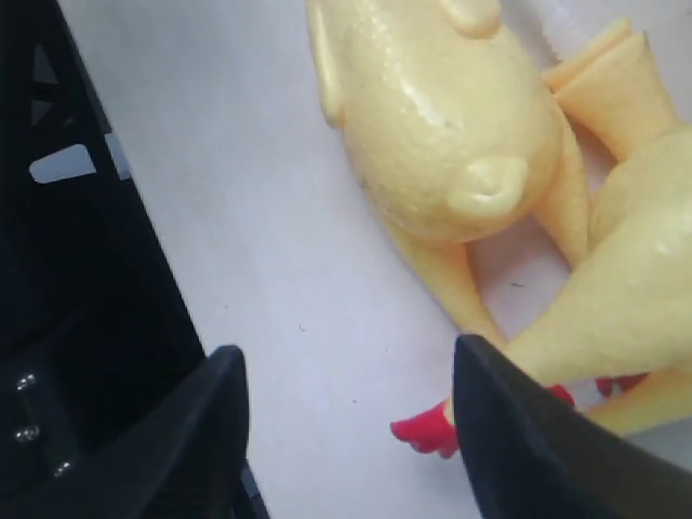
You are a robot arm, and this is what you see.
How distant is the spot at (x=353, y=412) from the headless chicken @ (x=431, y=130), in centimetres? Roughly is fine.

16

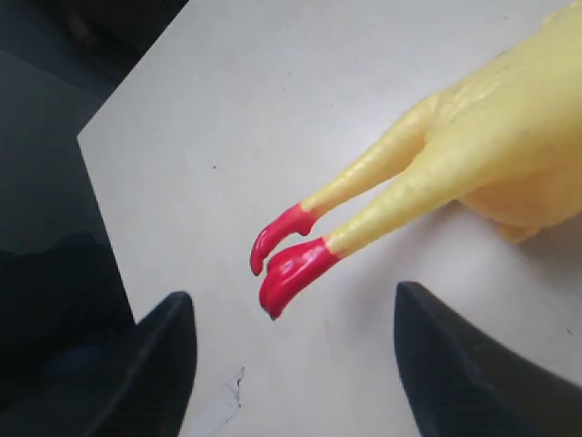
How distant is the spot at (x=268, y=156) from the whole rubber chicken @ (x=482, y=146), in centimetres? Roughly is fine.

20

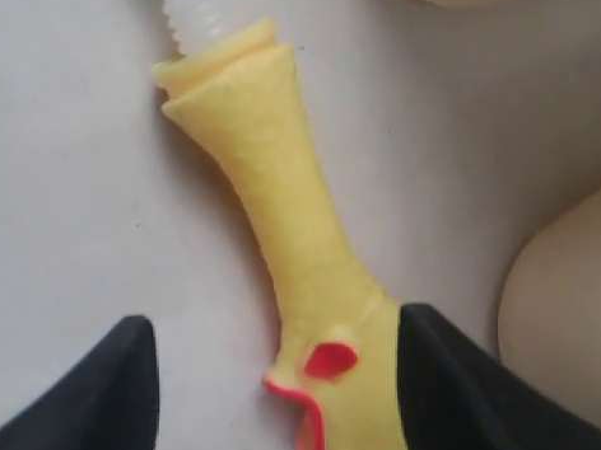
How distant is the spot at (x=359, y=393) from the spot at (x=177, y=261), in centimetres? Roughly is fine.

7

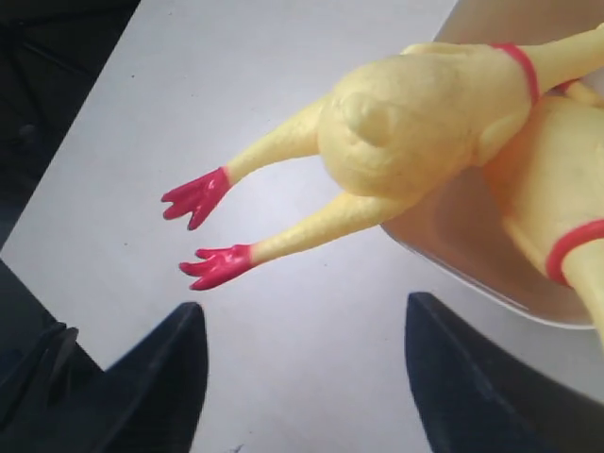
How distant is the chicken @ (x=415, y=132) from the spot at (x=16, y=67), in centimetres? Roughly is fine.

160

